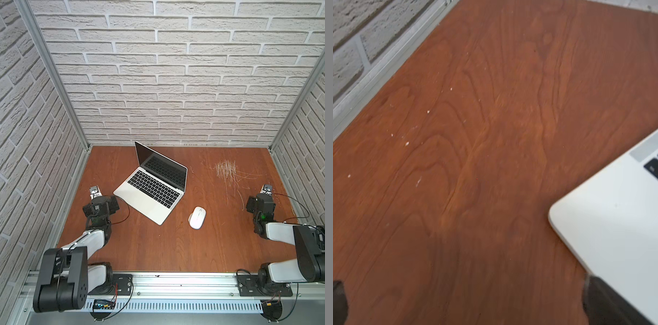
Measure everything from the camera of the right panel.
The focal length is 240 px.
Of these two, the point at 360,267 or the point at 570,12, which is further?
the point at 570,12

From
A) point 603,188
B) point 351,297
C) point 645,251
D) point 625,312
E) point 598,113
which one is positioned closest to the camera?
point 625,312

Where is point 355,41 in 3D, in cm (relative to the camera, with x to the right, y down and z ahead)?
(-17.1, -13.8, 27.2)

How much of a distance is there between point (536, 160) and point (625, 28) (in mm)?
246

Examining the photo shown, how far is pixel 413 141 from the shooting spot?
0.725 ft

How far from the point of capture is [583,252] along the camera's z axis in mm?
177

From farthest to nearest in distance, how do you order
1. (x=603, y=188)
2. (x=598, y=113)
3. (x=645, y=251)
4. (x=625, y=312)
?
(x=598, y=113)
(x=603, y=188)
(x=645, y=251)
(x=625, y=312)

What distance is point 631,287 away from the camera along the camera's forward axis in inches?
6.68

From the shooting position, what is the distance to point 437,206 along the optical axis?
0.623 feet

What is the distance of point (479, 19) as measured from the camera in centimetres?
33.9

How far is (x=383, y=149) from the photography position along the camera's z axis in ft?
0.707

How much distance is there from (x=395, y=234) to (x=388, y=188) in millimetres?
38

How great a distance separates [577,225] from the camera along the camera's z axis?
0.611 feet

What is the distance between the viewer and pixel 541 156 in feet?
0.722

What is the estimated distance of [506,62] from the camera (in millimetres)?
288

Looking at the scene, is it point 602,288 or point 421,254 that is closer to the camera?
point 602,288

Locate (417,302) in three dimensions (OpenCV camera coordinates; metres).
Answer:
(-0.050, 0.083, 0.156)

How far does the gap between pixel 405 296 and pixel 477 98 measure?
0.583ft

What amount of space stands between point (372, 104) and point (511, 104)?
0.482 feet

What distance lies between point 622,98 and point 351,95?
31.1 cm

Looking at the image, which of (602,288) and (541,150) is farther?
(541,150)

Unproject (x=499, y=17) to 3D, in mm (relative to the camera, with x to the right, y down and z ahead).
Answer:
(5, -196, 343)

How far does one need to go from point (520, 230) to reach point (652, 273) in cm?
8.6
